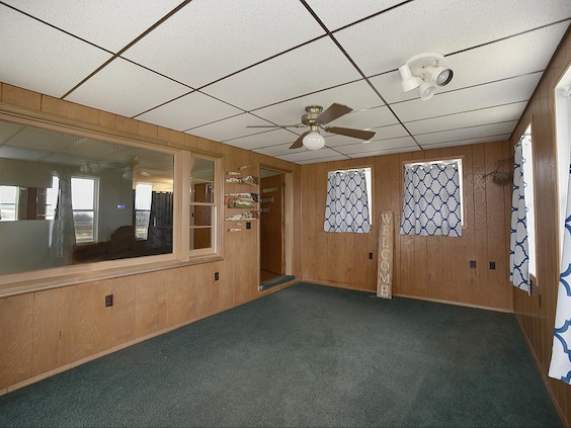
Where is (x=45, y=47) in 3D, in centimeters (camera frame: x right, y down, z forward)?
(-146, -101, 164)

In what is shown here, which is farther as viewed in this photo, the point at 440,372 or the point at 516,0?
the point at 440,372

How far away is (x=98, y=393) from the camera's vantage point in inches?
78.8

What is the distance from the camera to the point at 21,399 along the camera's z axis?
195cm

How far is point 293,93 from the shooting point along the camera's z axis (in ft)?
7.51

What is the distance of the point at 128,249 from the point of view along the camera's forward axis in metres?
2.86

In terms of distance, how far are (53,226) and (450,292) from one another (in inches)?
194

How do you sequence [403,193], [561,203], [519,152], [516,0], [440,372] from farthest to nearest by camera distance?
1. [403,193]
2. [519,152]
3. [440,372]
4. [561,203]
5. [516,0]

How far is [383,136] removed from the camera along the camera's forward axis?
351 centimetres

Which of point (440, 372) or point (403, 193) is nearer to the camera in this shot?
point (440, 372)

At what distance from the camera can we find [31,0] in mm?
1305

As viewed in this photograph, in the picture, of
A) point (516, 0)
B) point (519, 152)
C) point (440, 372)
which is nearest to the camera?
point (516, 0)

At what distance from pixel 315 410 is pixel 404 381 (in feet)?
2.63

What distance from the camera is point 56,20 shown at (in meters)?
1.43

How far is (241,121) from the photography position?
2.95 metres

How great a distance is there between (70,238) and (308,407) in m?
2.46

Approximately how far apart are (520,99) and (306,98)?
6.28 feet

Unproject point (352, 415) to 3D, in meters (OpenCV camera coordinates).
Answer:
(0.44, 1.33, 1.79)

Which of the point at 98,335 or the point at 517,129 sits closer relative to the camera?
the point at 98,335

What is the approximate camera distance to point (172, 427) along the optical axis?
1677mm

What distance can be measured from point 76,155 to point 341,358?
10.2 feet

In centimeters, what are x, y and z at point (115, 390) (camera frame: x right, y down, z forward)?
(-127, 132, 203)

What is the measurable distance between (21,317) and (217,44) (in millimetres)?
2519
